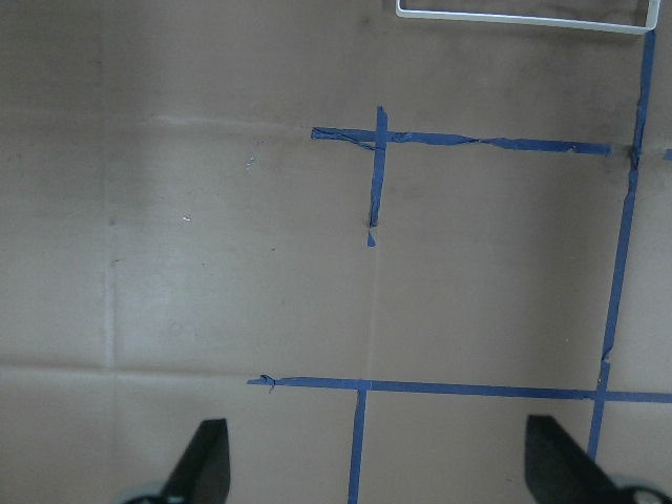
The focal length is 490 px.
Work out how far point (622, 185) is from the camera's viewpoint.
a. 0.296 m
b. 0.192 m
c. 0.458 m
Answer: c
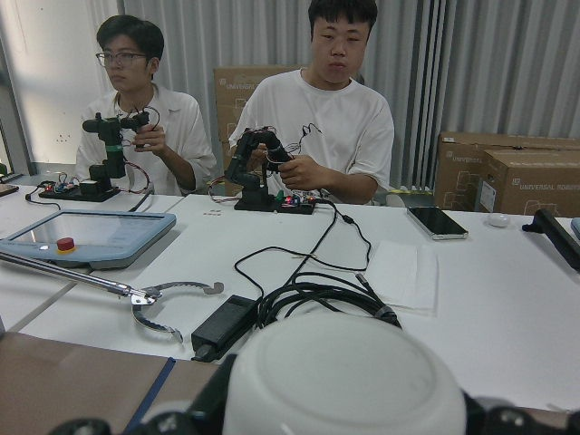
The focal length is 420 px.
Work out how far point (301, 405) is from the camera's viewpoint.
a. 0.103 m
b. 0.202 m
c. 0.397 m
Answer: a
